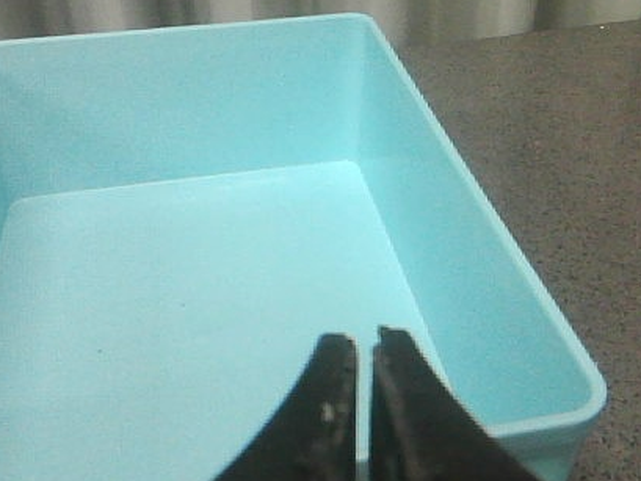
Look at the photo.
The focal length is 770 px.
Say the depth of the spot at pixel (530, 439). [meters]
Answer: 0.210 meters
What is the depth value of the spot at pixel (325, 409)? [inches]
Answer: 3.4 inches
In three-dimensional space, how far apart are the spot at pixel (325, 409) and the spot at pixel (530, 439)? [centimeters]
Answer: 14.0 centimeters
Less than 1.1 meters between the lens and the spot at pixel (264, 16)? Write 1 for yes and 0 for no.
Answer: 1
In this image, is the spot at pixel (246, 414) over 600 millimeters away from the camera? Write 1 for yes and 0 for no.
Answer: 0
